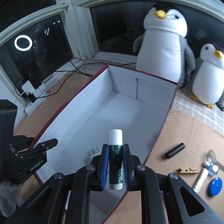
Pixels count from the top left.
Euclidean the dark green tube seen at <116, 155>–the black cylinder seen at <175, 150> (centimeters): 17.4
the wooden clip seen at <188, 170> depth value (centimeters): 16.5
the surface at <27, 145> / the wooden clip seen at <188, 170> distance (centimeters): 35.7
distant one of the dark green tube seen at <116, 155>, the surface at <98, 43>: surface at <98, 43>
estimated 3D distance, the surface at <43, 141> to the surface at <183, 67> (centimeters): 43.0
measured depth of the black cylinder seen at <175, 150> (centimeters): 19.8
